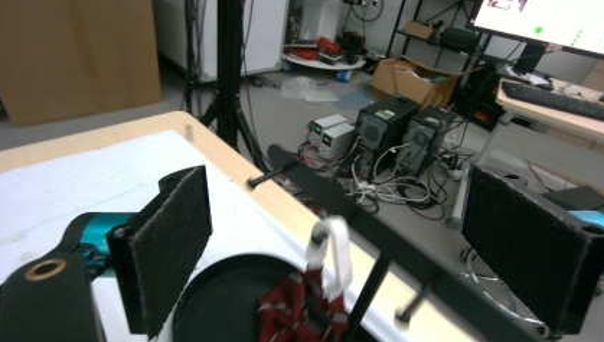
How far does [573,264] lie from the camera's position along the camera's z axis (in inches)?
2.48

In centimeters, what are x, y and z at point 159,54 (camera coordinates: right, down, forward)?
(-110.8, -90.7, 241.7)

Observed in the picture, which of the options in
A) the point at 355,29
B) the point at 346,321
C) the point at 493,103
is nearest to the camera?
the point at 346,321

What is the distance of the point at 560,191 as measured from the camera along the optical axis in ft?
5.780

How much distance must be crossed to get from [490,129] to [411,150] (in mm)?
1262

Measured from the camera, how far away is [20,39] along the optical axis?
4.747 ft

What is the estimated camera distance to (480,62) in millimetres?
2444

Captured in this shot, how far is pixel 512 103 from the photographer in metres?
1.083

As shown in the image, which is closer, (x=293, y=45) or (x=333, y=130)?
(x=333, y=130)

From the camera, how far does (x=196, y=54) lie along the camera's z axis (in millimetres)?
1204

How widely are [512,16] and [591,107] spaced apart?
17.99 inches

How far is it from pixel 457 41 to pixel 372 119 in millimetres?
1586

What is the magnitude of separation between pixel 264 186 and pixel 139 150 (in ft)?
0.739

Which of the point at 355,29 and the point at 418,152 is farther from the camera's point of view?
the point at 355,29

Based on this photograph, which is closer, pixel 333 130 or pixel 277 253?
pixel 277 253

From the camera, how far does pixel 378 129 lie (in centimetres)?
153.4

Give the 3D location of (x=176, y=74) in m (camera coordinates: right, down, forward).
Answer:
(-0.961, -0.740, 2.390)

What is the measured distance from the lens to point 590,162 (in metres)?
1.417

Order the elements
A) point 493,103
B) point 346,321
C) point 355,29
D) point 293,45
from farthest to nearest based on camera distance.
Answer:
point 355,29 > point 293,45 > point 493,103 > point 346,321

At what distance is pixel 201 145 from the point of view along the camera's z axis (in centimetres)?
61.3

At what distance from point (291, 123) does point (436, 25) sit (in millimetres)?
1752

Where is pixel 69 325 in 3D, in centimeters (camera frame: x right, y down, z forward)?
(-3.4, 2.3, 4.6)

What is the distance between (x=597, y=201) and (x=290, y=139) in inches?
70.61
